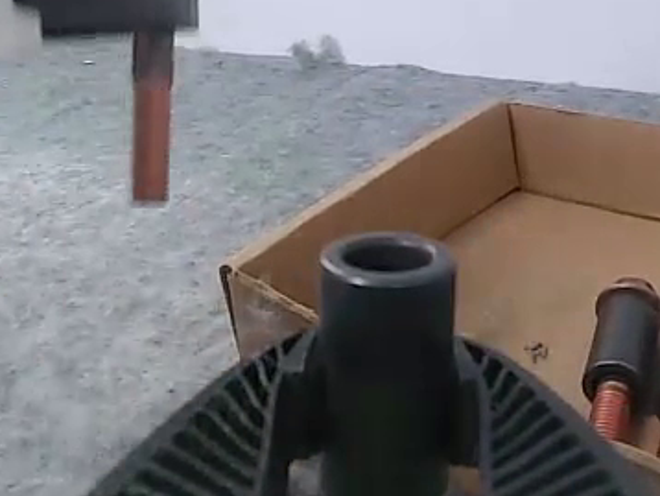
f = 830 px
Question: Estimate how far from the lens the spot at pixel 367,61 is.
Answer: approx. 51.1cm

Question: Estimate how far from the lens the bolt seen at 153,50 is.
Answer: approx. 18.4cm

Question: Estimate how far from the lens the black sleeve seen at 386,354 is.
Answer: approx. 10.6cm

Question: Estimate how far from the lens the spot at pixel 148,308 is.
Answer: approx. 30.1cm

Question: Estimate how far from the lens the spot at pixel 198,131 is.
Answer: approx. 45.2cm

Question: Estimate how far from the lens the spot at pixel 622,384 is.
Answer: approx. 21.2cm

